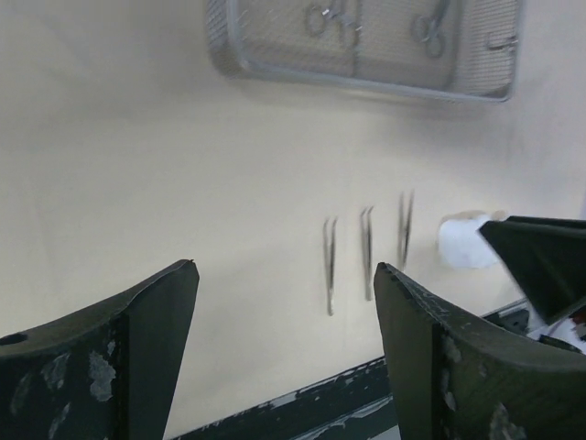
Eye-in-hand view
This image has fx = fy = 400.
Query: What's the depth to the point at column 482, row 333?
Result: 8.1 cm
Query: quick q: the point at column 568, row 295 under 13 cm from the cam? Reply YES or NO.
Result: NO
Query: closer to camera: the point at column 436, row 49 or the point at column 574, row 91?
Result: the point at column 436, row 49
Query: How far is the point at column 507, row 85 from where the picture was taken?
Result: 45.2 cm
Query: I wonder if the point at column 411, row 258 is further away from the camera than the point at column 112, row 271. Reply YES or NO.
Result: YES
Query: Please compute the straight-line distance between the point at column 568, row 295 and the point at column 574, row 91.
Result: 56.2 cm
